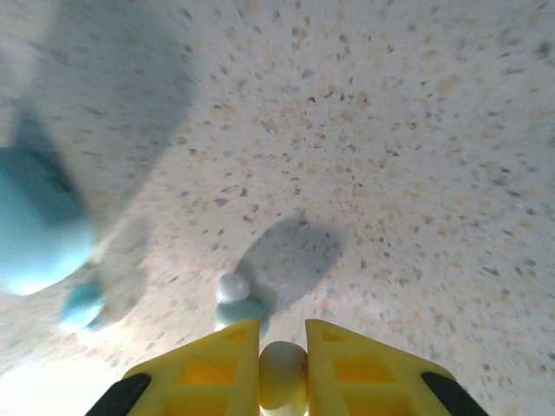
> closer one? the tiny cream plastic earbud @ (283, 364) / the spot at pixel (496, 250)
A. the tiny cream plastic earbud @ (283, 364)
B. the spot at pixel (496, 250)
A
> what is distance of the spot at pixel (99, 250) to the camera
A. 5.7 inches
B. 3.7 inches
A
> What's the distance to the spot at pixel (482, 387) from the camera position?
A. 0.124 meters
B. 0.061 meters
A
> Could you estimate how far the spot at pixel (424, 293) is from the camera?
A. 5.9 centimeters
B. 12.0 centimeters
B
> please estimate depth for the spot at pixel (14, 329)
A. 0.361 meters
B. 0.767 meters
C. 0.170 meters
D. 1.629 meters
C
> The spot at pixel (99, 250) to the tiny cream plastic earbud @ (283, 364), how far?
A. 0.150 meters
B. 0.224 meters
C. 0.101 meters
C
